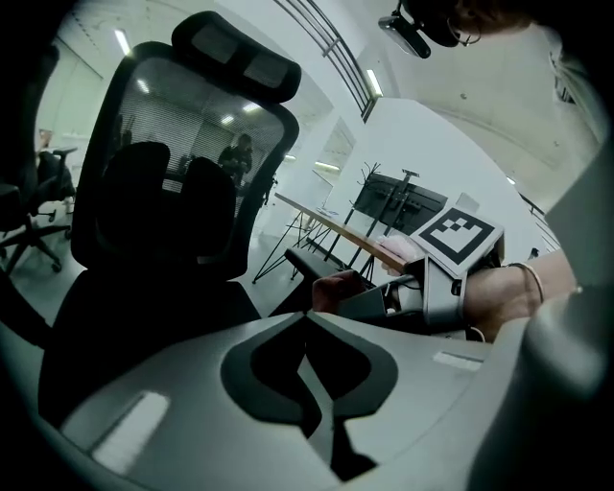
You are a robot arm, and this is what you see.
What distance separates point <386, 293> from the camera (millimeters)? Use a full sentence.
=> The distance from the camera to point <386, 293> is 123 millimeters.
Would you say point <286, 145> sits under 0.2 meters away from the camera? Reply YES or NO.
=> NO
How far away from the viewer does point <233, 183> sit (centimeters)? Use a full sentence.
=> The camera is separated from point <233, 183> by 32.6 centimeters.
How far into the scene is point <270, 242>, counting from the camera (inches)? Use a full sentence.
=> Along the camera's viewing axis, point <270, 242> is 81.4 inches out.
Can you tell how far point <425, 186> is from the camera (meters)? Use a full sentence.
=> The range from the camera to point <425, 186> is 1.718 meters.
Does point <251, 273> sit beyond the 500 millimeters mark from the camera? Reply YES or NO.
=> YES
